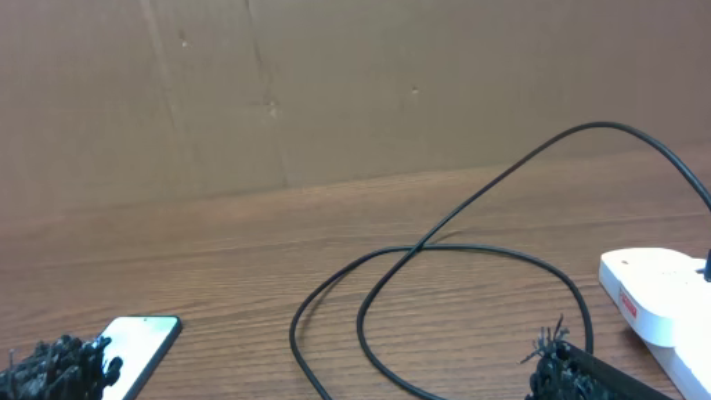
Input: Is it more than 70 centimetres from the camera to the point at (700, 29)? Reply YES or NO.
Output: NO
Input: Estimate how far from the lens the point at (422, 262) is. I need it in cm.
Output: Estimated at 44.7 centimetres.
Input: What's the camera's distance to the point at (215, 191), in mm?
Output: Close to 680 millimetres.
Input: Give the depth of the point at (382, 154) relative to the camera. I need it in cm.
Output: Depth: 63.4 centimetres.
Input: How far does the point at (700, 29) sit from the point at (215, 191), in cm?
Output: About 65.2 centimetres.
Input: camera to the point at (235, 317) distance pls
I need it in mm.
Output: 412 millimetres, roughly.
